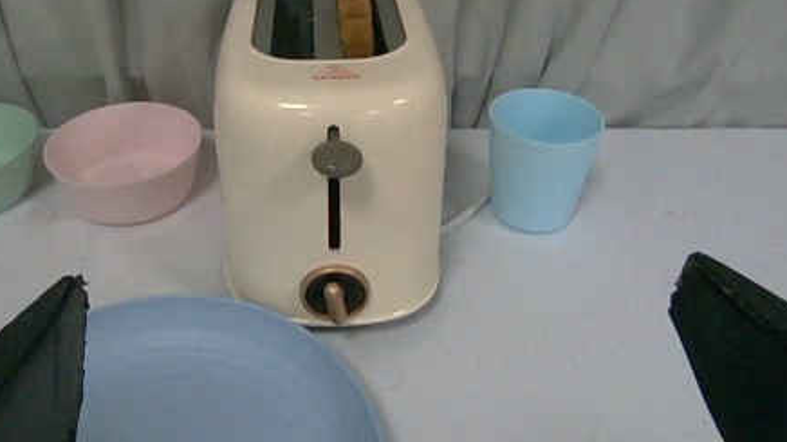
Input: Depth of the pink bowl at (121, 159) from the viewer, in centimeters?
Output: The pink bowl at (121, 159) sits about 59 cm away.
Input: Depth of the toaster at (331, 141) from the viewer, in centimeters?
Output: The toaster at (331, 141) sits about 36 cm away.
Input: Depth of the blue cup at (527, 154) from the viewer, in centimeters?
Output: The blue cup at (527, 154) sits about 47 cm away.
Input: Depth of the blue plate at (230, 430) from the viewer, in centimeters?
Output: The blue plate at (230, 430) sits about 37 cm away.
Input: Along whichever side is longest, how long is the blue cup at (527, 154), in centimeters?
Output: It's about 10 cm long.
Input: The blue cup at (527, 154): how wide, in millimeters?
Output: Roughly 66 mm.
